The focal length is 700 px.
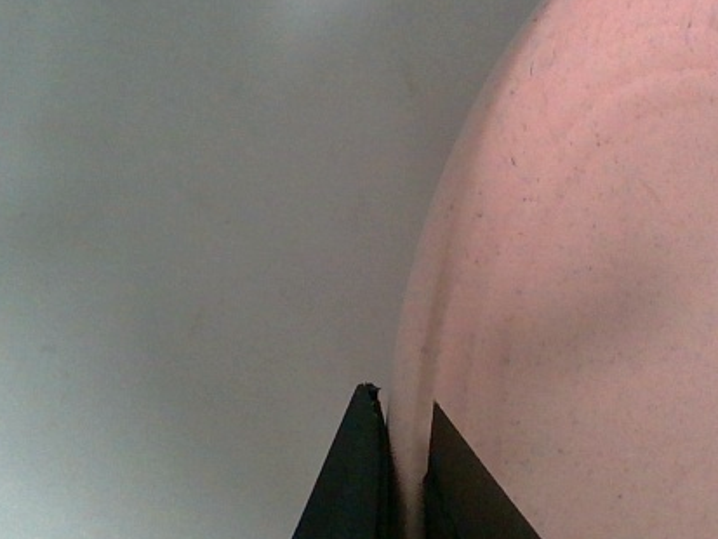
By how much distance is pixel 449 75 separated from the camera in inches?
6.85

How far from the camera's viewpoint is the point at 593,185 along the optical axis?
0.139m

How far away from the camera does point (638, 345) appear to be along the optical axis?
142mm

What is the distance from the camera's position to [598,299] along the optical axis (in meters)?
0.138

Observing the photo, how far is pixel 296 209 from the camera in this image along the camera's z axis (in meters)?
0.160

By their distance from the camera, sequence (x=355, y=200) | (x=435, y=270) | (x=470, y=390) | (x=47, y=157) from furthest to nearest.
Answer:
(x=355, y=200) → (x=47, y=157) → (x=470, y=390) → (x=435, y=270)

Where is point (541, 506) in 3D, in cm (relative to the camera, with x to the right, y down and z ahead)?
(3.3, 4.3, 12.9)

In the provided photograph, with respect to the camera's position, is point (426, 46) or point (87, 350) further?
point (426, 46)

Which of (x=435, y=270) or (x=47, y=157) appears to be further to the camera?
(x=47, y=157)

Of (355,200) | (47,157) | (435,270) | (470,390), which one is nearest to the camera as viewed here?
(435,270)

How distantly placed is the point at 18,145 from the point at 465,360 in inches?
3.97

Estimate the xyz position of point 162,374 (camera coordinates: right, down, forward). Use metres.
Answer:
(-0.043, 0.023, 0.149)

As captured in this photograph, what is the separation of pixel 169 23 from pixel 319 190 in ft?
0.166

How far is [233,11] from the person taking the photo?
157 mm

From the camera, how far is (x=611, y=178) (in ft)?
0.464

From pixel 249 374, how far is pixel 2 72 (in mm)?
84

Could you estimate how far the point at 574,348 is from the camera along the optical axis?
13.4cm

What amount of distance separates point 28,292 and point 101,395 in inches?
1.04

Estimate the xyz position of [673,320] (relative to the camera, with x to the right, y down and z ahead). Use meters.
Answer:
(0.065, 0.010, 0.147)

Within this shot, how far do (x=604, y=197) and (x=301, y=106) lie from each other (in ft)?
0.228

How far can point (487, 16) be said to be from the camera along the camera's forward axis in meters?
0.178

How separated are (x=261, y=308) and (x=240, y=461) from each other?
0.034 metres

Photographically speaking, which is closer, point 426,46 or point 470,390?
point 470,390
